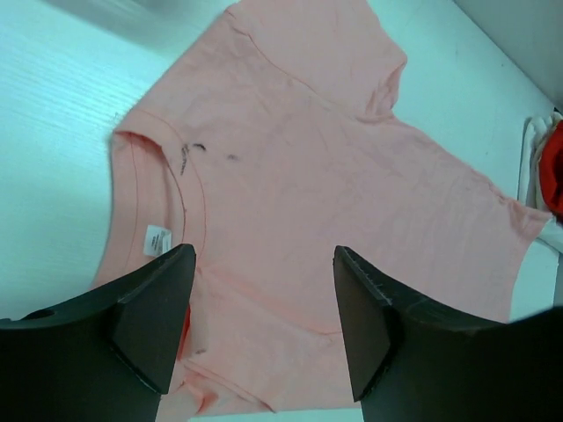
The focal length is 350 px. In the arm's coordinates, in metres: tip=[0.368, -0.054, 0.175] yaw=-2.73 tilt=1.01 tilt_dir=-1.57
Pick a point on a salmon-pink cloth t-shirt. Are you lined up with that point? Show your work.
Salmon-pink cloth t-shirt: pixel (266, 149)
Where the gripper would land, going straight down: (162, 234)
Offset right in the picture ~ 0.099 m
Offset up in the picture ~ 0.081 m
Picture right, in the arm's axes = (cos(yaw), sin(yaw)) = (cos(-2.73), sin(-2.73)) = (-0.916, -0.400)
Picture up, in the arm's axes = (-sin(yaw), cos(yaw)) = (0.400, -0.916)
Move = offset right * picture right + offset up * picture up = 0.099 * (-0.916, -0.400) + 0.081 * (0.400, -0.916) = (-0.058, -0.114) m
Target = tip + move = (0.368, -0.054) + (-0.058, -0.114) = (0.310, -0.168) m
Length of the move = sqrt((-0.058)**2 + (-0.114)**2) = 0.128 m
Lined up (within 0.02 m)? 0.128 >= 0.02, so no
